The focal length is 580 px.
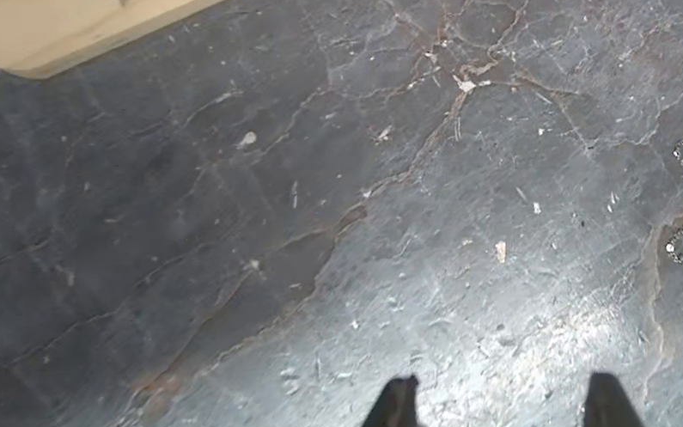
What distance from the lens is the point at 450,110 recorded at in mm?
193

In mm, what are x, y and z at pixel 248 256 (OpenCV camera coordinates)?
(-24, 10, 189)

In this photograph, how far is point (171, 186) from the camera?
0.185 m

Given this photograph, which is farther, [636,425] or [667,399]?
[667,399]

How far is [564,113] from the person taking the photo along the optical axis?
0.649ft

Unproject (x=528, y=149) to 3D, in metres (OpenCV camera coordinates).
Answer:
(0.067, -0.021, 0.197)

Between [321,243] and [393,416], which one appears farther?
[321,243]

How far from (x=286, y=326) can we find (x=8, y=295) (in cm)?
7.0

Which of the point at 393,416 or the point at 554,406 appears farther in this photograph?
the point at 554,406

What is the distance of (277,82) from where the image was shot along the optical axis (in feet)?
0.612

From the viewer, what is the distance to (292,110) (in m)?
0.188

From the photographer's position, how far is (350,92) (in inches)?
7.44

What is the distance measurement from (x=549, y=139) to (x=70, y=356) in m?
0.153

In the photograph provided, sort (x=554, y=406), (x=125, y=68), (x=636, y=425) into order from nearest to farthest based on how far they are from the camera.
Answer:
(x=636, y=425)
(x=125, y=68)
(x=554, y=406)

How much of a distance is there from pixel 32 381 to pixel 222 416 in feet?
0.156

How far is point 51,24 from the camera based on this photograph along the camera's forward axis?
168 millimetres

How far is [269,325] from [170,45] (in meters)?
0.083

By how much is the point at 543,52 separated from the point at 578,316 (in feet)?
0.296

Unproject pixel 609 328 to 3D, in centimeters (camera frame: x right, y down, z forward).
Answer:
(9.8, 4.0, 20.4)

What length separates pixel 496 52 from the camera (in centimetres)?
19.4

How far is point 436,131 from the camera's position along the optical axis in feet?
0.632

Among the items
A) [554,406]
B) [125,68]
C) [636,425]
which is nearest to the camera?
[636,425]
